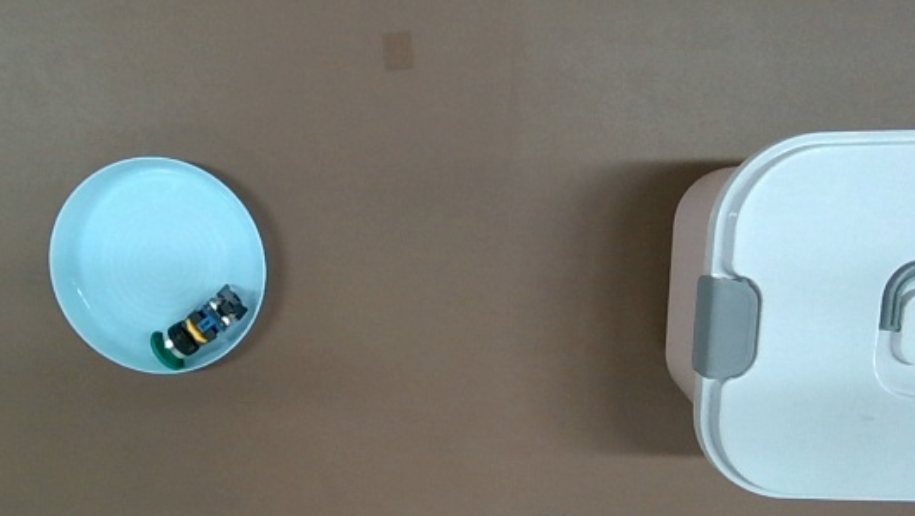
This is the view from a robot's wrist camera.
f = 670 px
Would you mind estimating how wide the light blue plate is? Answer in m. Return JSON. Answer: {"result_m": 0.185}
